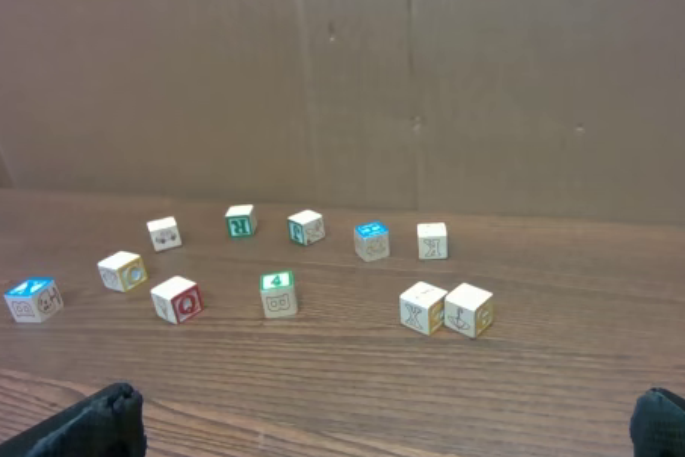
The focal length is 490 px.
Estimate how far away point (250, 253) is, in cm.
56.7
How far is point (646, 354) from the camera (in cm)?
37.4
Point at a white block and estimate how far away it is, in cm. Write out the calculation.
Position in the image: (422, 298)
Endpoints: (399, 300), (443, 315)
Apparent span = √((443 − 399)² + (315 − 300)²) = 46 px
Real span ≈ 4.0 cm
Depth = focal length × real span / apparent span = 490 × 4.0 / 46 = 42.6 cm
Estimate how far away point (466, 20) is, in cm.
53.4
